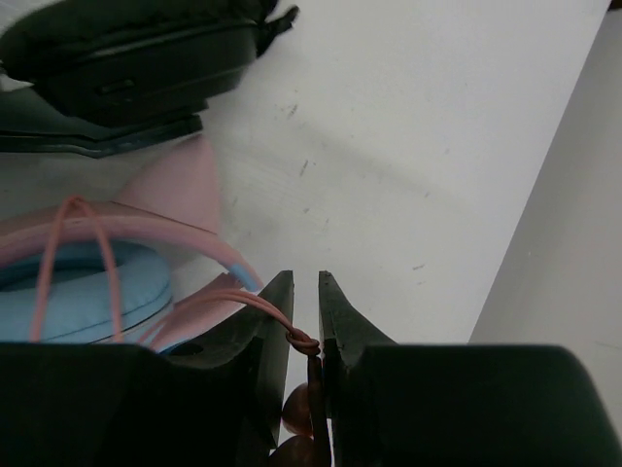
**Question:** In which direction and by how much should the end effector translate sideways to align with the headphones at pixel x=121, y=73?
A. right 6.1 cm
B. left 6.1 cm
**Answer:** B

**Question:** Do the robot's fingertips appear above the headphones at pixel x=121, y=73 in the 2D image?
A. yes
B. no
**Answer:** B

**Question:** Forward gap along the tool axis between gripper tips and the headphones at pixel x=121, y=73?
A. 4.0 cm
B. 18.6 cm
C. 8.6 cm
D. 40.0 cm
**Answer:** A

